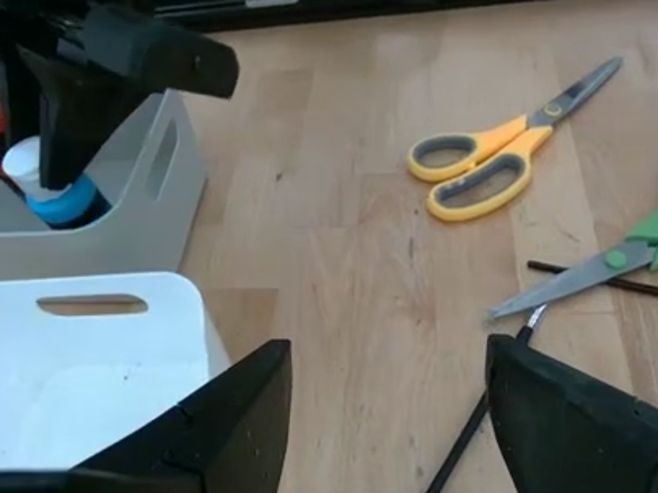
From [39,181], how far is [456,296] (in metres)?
0.222

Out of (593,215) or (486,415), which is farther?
(593,215)

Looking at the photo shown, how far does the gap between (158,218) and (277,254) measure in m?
0.075

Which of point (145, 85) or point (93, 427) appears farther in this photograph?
point (93, 427)

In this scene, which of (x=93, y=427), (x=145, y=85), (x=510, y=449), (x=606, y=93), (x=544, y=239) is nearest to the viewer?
(x=510, y=449)

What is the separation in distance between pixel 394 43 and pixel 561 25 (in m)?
0.133

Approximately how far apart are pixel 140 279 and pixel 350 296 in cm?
12.1

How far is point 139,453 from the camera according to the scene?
0.199 feet

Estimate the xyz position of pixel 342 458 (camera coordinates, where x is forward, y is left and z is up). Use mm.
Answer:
(253, -7, -103)

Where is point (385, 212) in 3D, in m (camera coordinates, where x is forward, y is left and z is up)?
(0.340, -0.036, 0.022)

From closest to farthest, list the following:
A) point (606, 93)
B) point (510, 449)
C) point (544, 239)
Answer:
1. point (510, 449)
2. point (544, 239)
3. point (606, 93)

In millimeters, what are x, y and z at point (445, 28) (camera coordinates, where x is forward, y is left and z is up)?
(446, -98, 183)

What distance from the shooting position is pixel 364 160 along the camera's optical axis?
371 mm

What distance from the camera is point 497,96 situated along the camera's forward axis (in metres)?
0.386

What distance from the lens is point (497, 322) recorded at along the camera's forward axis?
282 mm

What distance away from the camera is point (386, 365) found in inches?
10.94

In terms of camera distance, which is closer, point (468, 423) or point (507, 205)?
point (468, 423)

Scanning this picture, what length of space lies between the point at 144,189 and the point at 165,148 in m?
0.042

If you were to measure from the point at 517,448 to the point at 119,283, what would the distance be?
19.9 centimetres

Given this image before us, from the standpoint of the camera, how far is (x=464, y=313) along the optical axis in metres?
0.288

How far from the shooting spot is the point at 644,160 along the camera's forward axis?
329mm

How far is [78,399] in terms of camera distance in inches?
11.46

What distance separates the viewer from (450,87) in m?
0.401
